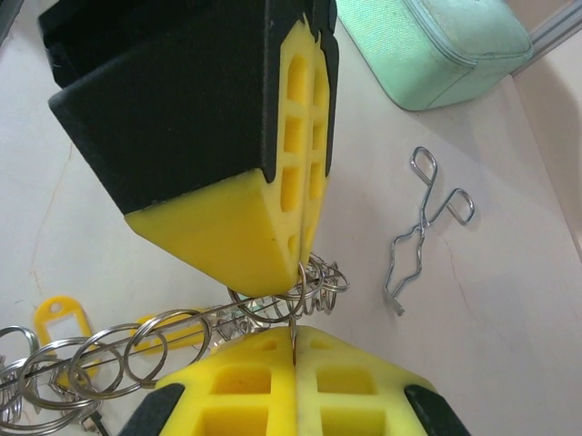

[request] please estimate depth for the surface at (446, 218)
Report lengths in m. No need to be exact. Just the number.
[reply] 0.40
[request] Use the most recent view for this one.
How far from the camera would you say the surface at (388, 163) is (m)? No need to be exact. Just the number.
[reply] 0.38
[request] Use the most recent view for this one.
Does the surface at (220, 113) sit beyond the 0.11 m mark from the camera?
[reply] no
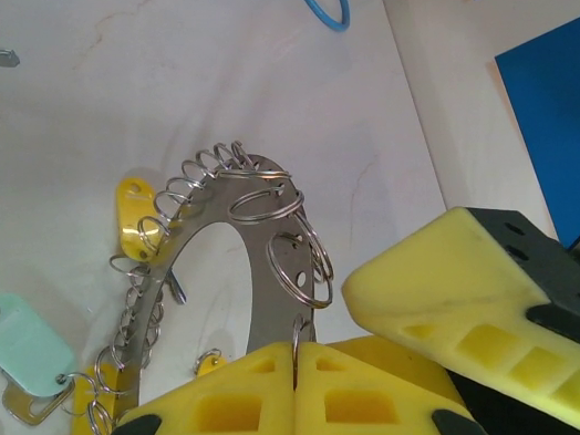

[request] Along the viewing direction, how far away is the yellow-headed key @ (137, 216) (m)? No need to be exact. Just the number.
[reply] 0.23
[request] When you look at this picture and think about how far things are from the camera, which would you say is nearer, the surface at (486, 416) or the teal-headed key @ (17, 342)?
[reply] surface at (486, 416)
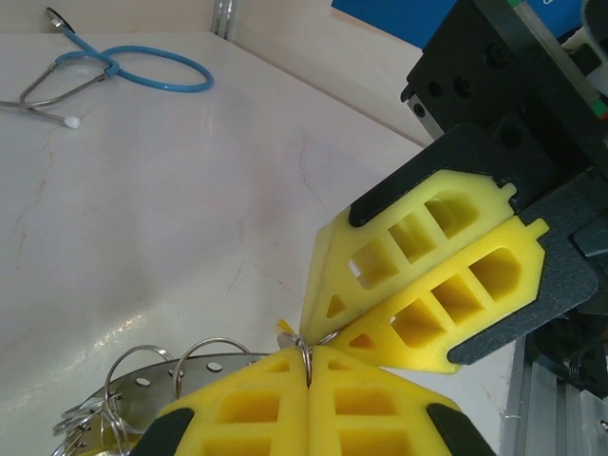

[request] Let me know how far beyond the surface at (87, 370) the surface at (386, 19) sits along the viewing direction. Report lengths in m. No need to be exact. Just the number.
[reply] 0.45
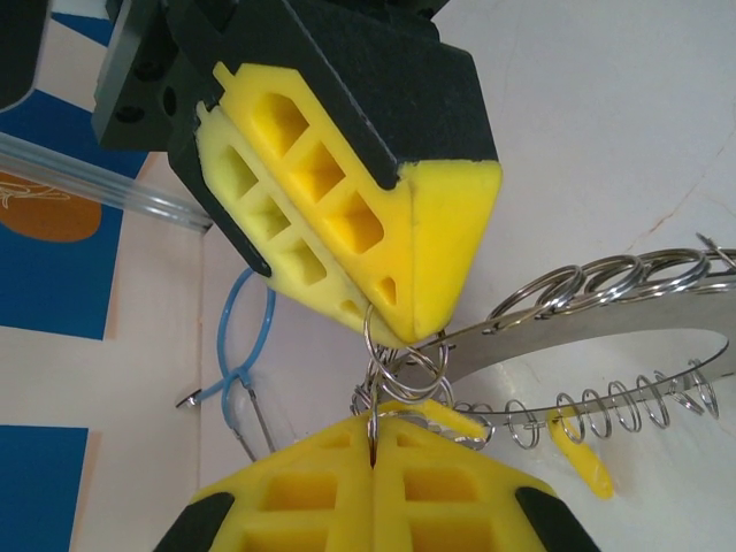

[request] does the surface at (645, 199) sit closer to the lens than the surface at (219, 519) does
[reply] no
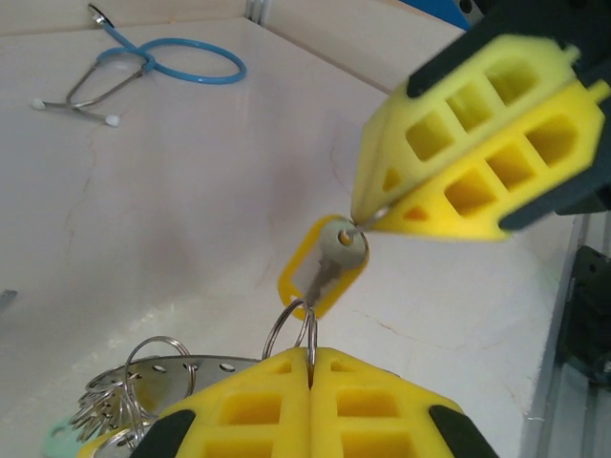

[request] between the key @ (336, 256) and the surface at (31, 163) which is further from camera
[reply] surface at (31, 163)
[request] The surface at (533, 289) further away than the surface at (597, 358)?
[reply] yes
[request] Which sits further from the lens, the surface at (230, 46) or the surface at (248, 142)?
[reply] surface at (230, 46)
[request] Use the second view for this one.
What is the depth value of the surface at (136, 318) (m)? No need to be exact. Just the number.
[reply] 0.21
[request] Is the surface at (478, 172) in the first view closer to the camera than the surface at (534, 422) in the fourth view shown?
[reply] no
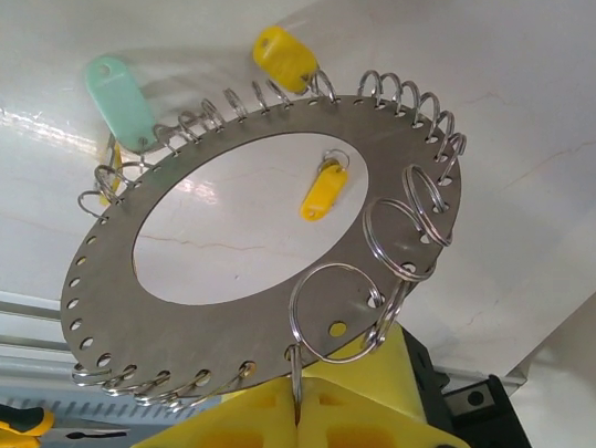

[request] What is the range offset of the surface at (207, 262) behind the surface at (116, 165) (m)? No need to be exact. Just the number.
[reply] 0.07
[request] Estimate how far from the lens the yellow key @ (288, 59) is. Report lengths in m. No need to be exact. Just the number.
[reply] 0.24
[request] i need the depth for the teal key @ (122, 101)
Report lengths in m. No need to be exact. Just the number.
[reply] 0.22
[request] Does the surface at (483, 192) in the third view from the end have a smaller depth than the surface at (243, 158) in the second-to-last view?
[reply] yes
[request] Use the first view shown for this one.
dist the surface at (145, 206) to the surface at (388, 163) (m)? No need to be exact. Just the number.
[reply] 0.34
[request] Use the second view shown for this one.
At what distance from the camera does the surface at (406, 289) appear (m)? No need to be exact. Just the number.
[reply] 0.10
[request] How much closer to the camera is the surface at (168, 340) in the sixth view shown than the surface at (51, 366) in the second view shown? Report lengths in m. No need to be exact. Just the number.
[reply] 0.05
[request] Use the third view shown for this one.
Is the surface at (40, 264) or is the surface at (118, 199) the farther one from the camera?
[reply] surface at (118, 199)
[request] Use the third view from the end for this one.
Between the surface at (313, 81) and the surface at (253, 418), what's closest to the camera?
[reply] surface at (313, 81)
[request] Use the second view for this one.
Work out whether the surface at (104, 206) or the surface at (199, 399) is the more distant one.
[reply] surface at (104, 206)
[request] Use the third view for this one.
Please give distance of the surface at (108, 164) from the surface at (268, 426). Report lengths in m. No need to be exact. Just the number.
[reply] 0.35
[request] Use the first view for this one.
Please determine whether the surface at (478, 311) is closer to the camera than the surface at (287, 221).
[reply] no
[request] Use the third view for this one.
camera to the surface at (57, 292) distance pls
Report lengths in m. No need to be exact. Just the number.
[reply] 0.24
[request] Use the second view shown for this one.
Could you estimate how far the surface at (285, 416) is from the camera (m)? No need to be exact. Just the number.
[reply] 0.07
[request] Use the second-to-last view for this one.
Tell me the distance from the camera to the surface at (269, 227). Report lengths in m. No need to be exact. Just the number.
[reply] 0.35
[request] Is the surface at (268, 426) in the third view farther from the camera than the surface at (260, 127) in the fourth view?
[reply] no
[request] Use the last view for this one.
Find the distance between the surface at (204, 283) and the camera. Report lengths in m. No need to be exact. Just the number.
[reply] 0.32
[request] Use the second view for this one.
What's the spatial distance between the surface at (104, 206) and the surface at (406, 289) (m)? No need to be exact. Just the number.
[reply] 0.18
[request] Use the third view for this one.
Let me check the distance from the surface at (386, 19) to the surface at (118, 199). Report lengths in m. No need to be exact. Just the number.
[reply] 0.57
